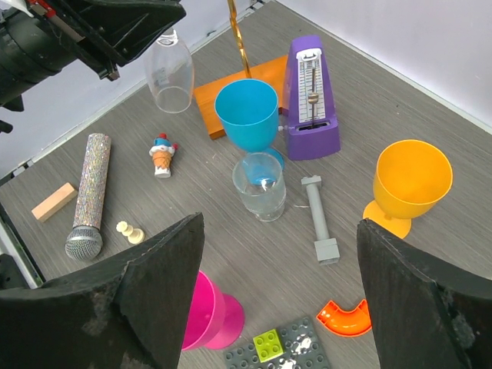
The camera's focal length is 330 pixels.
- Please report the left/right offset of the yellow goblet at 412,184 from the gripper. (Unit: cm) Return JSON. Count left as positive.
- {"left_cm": -17}
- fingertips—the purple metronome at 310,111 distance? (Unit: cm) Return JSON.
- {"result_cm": 39}
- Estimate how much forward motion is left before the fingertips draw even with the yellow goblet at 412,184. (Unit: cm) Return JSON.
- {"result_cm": 20}
